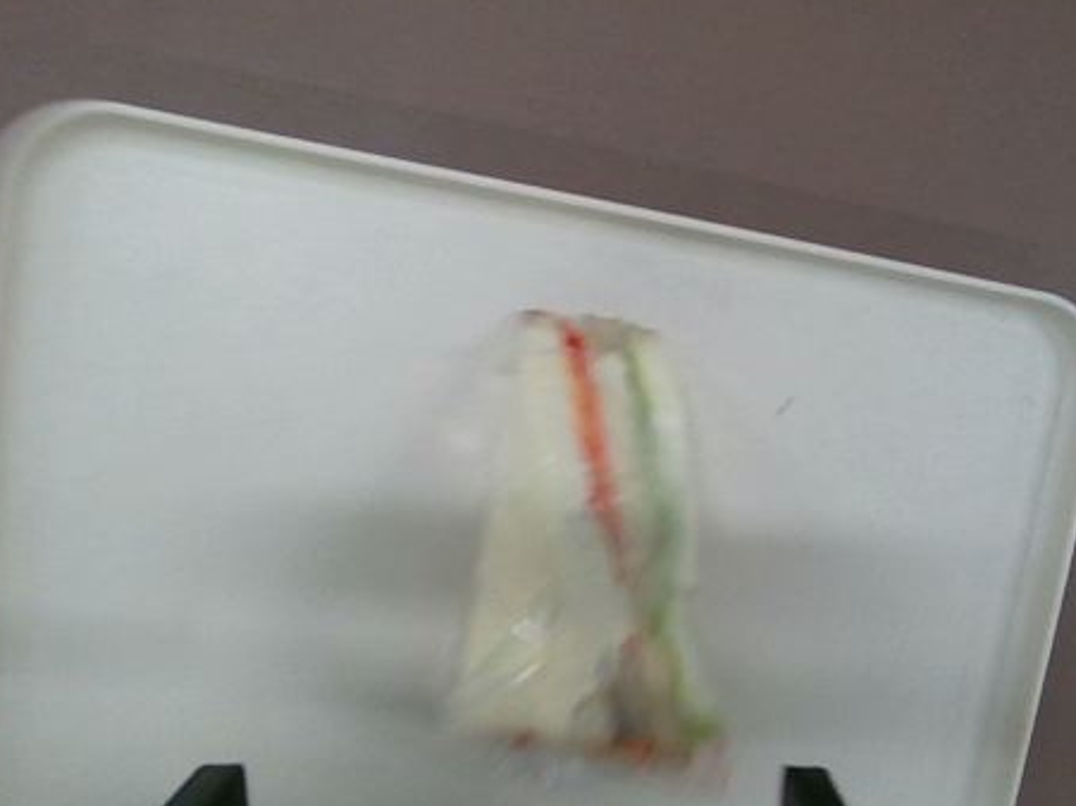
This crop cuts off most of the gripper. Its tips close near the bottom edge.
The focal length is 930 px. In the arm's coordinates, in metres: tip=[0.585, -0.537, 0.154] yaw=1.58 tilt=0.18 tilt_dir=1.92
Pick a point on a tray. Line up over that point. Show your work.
Tray: pixel (182, 449)
Going straight down, the gripper lands at: (477, 594)
Error right in the picture ~ -0.091 m
Error up in the picture ~ 0.051 m
Picture right, in the arm's axes = (cos(yaw), sin(yaw)) = (cos(1.58), sin(1.58)) = (-0.009, 1.000)
Picture up, in the arm's axes = (-sin(yaw), cos(yaw)) = (-1.000, -0.009)
Move = error right * picture right + error up * picture up = -0.091 * (-0.009, 1.000) + 0.051 * (-1.000, -0.009) = (-0.050, -0.091) m
Target = tip + move = (0.585, -0.537) + (-0.050, -0.091) = (0.535, -0.628) m
Distance to move = sqrt((-0.050)**2 + (-0.091)**2) = 0.104 m
Already lined up (within 0.02 m)? 0.104 >= 0.02, so no
